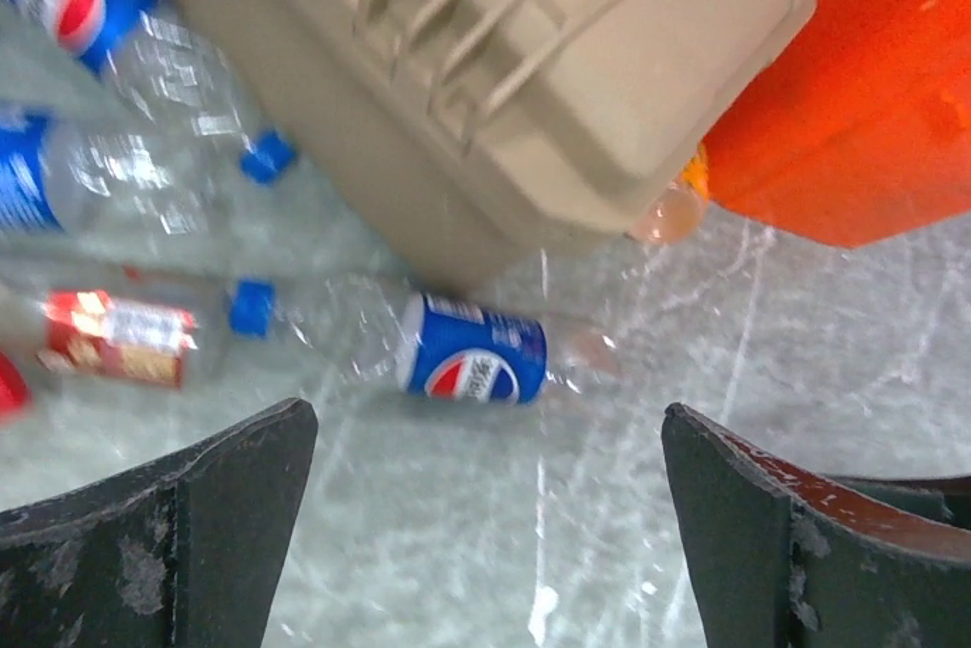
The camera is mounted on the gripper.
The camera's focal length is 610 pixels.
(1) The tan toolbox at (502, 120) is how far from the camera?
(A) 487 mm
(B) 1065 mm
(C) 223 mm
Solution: C
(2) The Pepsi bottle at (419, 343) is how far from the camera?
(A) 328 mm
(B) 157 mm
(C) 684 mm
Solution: A
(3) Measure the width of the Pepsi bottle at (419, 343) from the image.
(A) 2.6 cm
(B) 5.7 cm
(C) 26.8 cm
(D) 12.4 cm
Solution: B
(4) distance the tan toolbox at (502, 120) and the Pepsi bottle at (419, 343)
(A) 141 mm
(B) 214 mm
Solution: A
